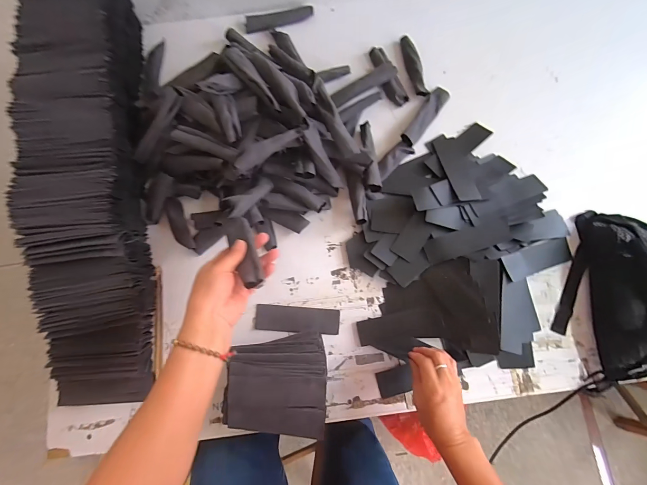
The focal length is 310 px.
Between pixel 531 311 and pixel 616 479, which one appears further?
pixel 616 479

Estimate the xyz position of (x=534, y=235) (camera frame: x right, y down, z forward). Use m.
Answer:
(0.391, -0.012, 0.580)

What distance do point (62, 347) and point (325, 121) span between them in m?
0.61

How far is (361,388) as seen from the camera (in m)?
0.55

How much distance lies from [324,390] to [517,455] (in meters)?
1.25

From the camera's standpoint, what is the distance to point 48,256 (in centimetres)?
49.6

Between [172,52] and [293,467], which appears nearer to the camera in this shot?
[172,52]

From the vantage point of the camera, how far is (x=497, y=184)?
0.60 meters

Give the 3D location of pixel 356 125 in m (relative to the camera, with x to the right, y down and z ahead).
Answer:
(0.067, -0.239, 0.640)

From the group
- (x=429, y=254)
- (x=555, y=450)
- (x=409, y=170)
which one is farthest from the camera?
(x=555, y=450)

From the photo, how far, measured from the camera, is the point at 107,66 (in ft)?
1.77

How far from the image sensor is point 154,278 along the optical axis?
23.19 inches

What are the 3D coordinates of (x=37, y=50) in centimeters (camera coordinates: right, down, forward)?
(-48.7, -32.6, 53.3)

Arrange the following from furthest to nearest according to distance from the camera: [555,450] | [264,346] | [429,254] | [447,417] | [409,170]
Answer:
[555,450], [409,170], [429,254], [264,346], [447,417]

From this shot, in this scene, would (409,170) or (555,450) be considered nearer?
(409,170)

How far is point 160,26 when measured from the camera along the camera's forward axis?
2.276ft

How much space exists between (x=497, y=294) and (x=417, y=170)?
279 mm

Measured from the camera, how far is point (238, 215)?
1.539ft

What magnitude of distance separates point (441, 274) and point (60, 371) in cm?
69.1

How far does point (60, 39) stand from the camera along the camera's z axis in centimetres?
54.3

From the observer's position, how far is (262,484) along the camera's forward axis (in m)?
0.51

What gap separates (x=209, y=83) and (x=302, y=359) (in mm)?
468

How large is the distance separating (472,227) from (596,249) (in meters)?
0.23
